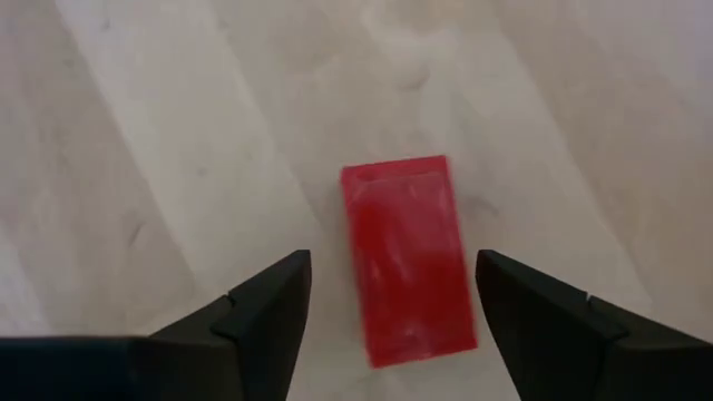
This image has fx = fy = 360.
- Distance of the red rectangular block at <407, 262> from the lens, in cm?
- 11.0 cm.
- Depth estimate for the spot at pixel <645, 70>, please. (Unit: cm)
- 13.9 cm.
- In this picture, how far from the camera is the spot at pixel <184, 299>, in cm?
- 12.2 cm.
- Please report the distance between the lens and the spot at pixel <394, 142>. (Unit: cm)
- 13.1 cm.
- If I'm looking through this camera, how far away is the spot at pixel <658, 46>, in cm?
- 14.0 cm.
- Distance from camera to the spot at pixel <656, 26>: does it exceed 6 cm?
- Yes.
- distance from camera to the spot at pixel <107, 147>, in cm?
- 12.5 cm.
